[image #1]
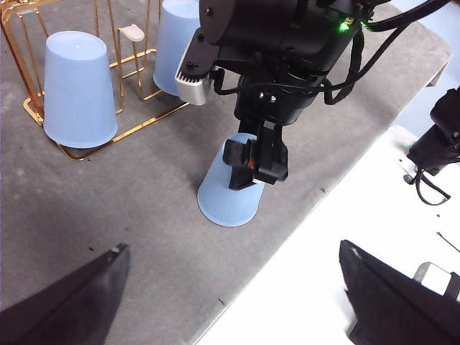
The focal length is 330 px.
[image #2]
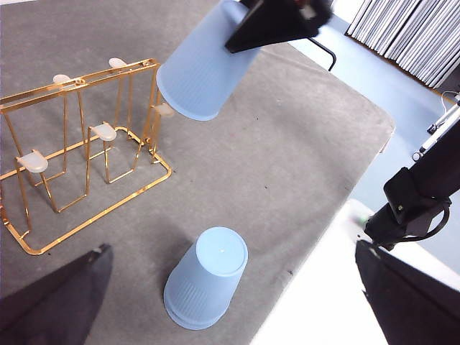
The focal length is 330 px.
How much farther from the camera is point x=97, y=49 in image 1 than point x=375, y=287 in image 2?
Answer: 22.7 centimeters.
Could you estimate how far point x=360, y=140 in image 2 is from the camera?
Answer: 79.7 centimeters.
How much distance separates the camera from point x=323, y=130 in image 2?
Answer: 77.3 centimeters.
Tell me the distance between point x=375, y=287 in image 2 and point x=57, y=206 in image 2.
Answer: 44.8 centimeters.
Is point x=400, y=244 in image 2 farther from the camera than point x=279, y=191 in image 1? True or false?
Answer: True.
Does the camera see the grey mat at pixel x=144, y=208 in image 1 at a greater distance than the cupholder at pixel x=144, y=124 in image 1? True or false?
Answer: False.
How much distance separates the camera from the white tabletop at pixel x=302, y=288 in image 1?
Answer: 40.0 centimeters.
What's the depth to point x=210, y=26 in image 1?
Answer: 24.4 centimeters.
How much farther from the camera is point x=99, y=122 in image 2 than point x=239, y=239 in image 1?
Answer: 15.6 centimeters.
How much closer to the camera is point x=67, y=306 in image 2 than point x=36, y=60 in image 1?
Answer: 40.7 centimeters.
